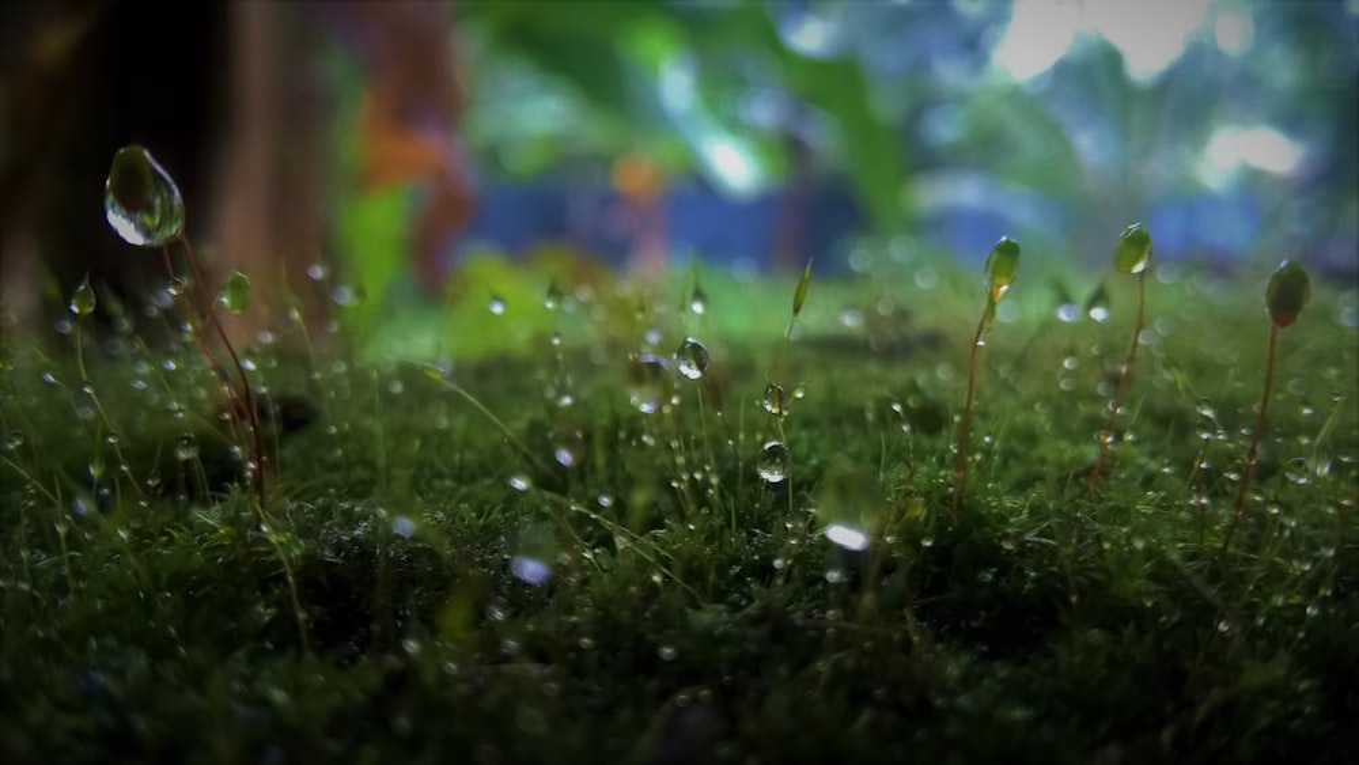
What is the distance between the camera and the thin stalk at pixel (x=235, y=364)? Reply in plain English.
Seen from the camera, the thin stalk at pixel (x=235, y=364) lies at a depth of 43 mm.
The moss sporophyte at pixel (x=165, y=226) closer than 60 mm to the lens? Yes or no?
Yes.
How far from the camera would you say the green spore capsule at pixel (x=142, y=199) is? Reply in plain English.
The distance from the camera to the green spore capsule at pixel (x=142, y=199) comes out to 37 mm.
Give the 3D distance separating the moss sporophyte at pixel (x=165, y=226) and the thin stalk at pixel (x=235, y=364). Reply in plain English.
The Euclidean distance from the moss sporophyte at pixel (x=165, y=226) to the thin stalk at pixel (x=235, y=364) measures 7 mm.
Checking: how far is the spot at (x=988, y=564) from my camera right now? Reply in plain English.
Along the camera's viewing axis, the spot at (x=988, y=564) is 39 mm out.
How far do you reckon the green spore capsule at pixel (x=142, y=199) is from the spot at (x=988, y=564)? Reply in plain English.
Between the green spore capsule at pixel (x=142, y=199) and the spot at (x=988, y=564), the distance is 31 mm.
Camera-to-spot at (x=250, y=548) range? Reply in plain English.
The distance from the camera to the spot at (x=250, y=548) comes out to 39 mm.
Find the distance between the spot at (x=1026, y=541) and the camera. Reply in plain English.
The camera is separated from the spot at (x=1026, y=541) by 39 mm.
